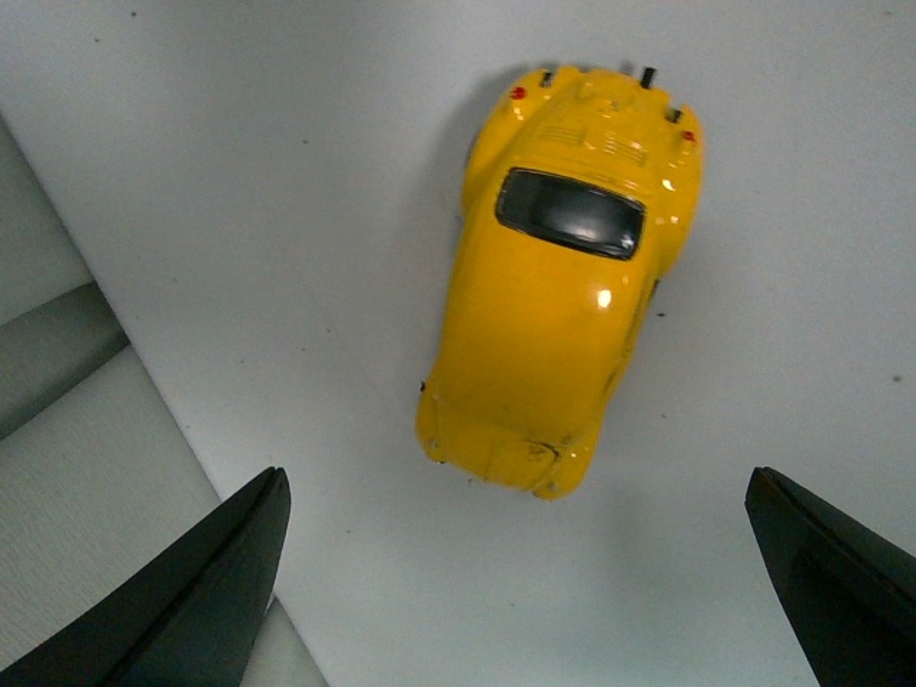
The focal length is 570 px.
1. lateral delta fingertips to the yellow beetle toy
Tell me briefly.
0.9 cm to the right or so.
2. How much does the wrist need to advance for the fingertips to be even with the yellow beetle toy? Tell me briefly.
Around 1.8 cm to go.
